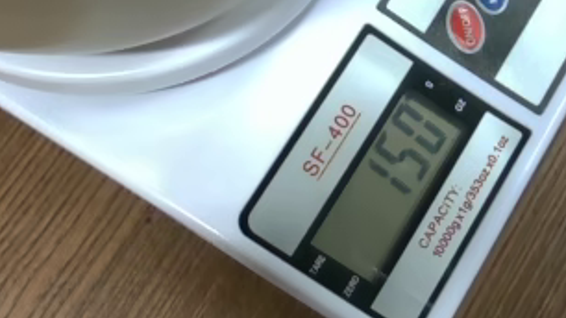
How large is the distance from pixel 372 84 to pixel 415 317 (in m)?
0.064

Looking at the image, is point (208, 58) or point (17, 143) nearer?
point (208, 58)

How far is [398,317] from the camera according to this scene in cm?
15.5

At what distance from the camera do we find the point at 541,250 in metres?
0.175

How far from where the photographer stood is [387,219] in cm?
16.0

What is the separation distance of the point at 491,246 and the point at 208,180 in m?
0.078

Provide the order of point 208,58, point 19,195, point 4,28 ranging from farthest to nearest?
1. point 19,195
2. point 208,58
3. point 4,28

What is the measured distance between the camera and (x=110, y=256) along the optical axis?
7.03 inches

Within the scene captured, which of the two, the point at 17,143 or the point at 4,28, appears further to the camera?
the point at 17,143

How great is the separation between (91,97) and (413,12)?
0.304 ft

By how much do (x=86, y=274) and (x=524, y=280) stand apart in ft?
0.425

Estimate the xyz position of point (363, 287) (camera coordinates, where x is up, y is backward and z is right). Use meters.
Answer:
(-0.034, -0.156, 0.021)

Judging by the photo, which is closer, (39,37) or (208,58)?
(39,37)

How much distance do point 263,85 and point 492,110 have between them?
0.212ft

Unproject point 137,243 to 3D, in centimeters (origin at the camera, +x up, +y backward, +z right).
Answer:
(-2.5, -17.9, -4.3)

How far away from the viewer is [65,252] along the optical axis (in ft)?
0.588

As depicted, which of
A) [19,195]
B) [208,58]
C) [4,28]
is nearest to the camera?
[4,28]

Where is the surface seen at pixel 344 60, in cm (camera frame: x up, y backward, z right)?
(2.7, -16.8, 1.7)

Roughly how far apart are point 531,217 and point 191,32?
0.112 m

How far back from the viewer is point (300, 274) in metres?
0.155

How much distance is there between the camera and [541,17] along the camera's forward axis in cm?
17.4

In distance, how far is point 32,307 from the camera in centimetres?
17.5

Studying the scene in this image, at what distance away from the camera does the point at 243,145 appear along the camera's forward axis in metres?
0.162
